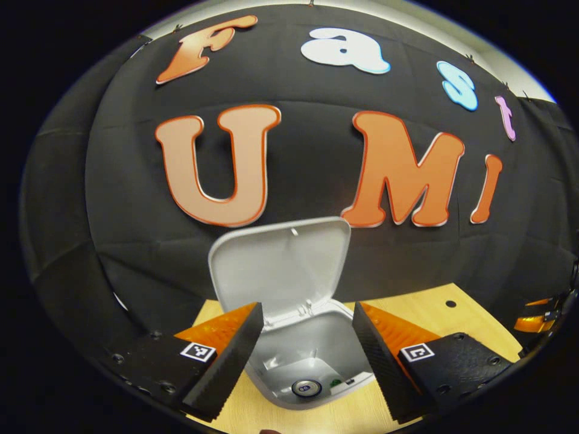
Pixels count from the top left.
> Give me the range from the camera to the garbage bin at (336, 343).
Roughly 14.0 inches.
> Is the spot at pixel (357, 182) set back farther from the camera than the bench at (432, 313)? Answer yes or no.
No.
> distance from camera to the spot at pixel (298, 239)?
Roughly 9.7 inches.
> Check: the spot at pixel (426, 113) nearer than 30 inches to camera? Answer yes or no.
Yes.
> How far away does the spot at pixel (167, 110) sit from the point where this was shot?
Roughly 13.0 inches.
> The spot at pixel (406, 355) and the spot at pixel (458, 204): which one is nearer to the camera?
The spot at pixel (406, 355).
